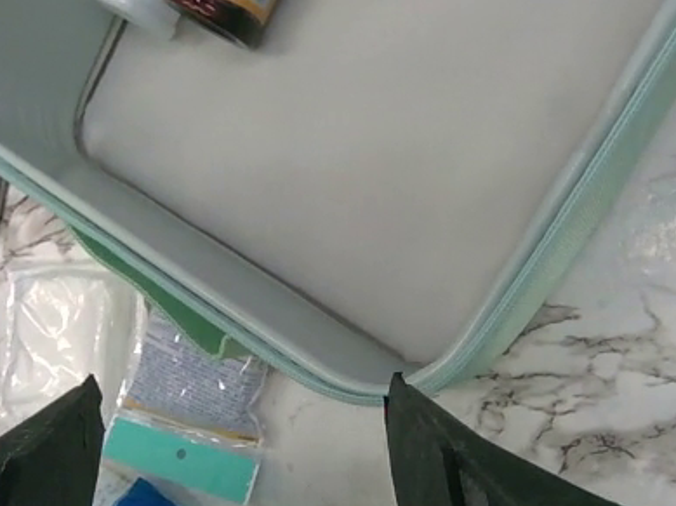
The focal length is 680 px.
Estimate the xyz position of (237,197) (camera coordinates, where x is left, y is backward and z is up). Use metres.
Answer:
(0.047, -0.316, 0.025)

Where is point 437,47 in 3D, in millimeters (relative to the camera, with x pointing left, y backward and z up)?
(-39, -286, 82)

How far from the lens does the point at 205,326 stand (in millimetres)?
247

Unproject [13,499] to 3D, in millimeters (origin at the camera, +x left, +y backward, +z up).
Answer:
(46, -91, -35)

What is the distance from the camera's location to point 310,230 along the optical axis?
30.3 cm

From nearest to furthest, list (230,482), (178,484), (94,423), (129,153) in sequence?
1. (94,423)
2. (230,482)
3. (178,484)
4. (129,153)

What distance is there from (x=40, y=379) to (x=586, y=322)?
256 mm

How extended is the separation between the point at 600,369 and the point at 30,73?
276mm

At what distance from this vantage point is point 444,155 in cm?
28.4

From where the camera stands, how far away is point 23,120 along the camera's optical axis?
1.018 feet

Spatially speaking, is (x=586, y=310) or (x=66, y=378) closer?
(x=586, y=310)

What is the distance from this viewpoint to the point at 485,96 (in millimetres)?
279

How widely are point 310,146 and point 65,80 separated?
13.0cm

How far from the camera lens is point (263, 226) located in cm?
30.9

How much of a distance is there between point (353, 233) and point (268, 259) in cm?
4.0

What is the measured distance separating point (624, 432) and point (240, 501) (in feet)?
0.513

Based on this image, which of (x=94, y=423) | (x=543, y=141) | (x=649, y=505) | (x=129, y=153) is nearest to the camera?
(x=94, y=423)

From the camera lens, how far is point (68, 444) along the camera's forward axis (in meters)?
0.117

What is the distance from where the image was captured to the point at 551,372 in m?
0.262

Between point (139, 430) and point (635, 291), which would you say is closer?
point (635, 291)

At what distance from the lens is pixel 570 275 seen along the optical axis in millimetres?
264

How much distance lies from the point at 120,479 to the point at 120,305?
8.5 centimetres

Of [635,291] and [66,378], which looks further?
[66,378]
